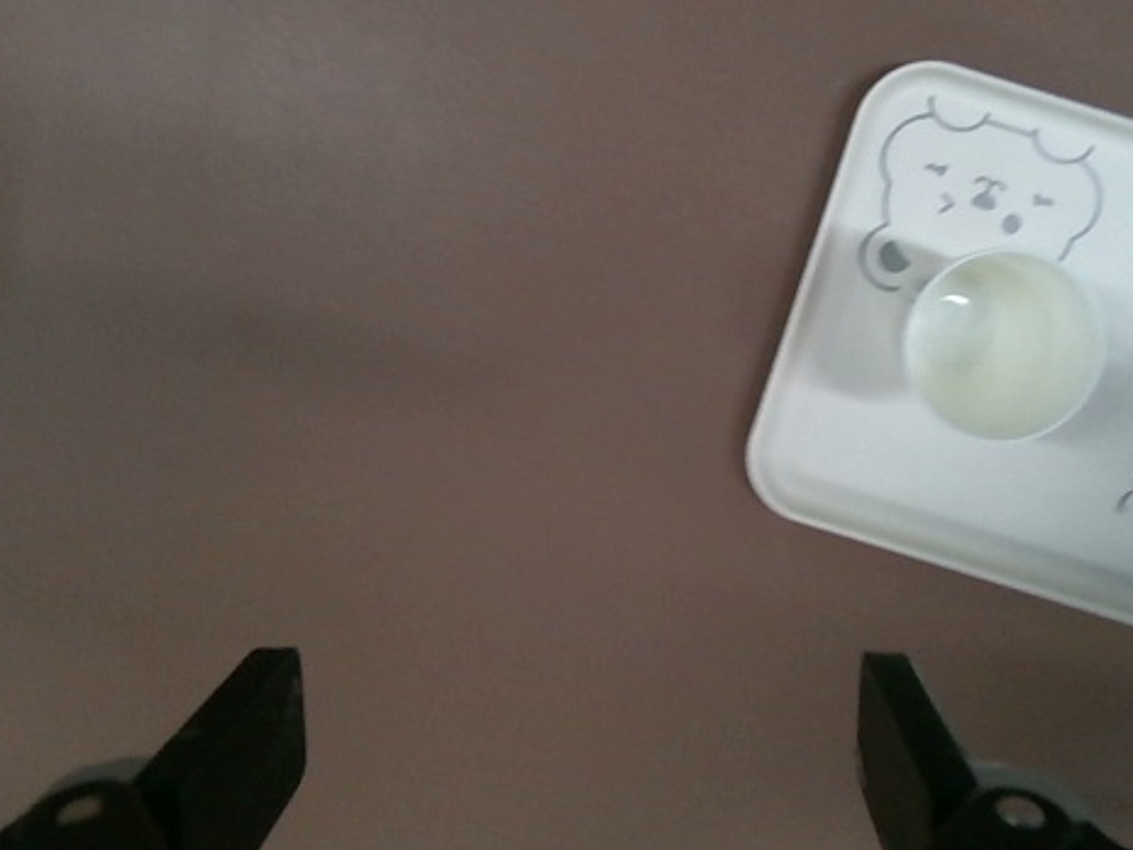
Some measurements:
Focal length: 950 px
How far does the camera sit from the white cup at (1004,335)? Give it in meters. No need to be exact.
0.44 meters

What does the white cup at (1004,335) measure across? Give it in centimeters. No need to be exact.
9 centimeters

